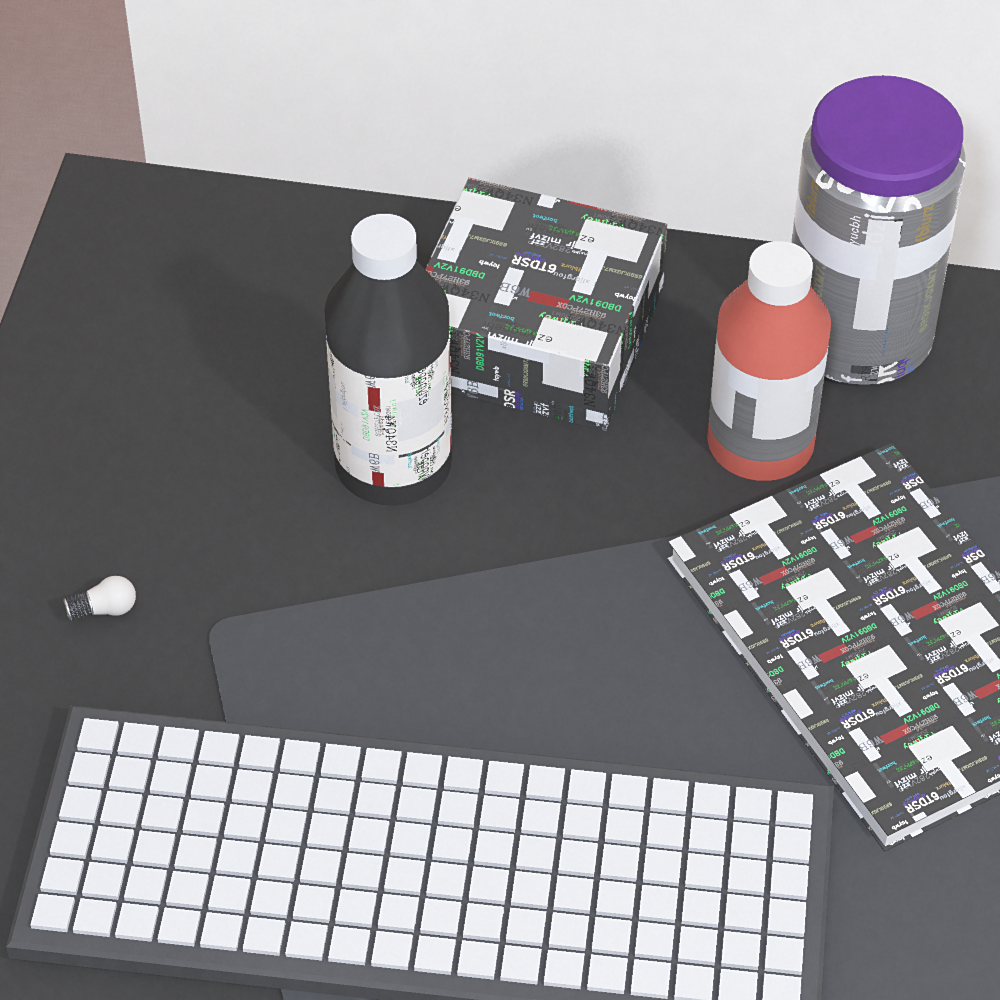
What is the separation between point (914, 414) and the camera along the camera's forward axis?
146.2cm

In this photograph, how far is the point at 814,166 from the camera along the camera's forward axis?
138.4 cm

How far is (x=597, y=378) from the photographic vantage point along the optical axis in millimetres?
1425

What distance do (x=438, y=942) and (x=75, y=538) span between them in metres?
0.30

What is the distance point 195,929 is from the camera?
1249 millimetres

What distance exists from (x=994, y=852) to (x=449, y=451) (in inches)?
13.34

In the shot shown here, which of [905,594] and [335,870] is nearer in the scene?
[335,870]

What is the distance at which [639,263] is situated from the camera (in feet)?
4.79

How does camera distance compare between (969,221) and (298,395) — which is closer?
(298,395)

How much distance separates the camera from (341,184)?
1795 millimetres

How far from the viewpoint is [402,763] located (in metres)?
1.31

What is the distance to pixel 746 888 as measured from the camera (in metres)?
1.26

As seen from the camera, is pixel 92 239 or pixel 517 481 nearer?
pixel 517 481

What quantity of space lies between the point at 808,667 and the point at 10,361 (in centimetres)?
45.3

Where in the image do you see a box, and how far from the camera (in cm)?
[546,299], 144.3 cm

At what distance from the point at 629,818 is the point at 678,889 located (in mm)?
41

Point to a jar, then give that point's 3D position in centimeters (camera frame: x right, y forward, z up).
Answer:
(879, 220), at (18.4, 137.3, 13.5)

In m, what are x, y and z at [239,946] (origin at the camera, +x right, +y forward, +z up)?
(-0.115, 1.247, -0.197)

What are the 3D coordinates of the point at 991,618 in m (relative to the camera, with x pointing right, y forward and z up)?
(0.236, 1.360, -0.057)
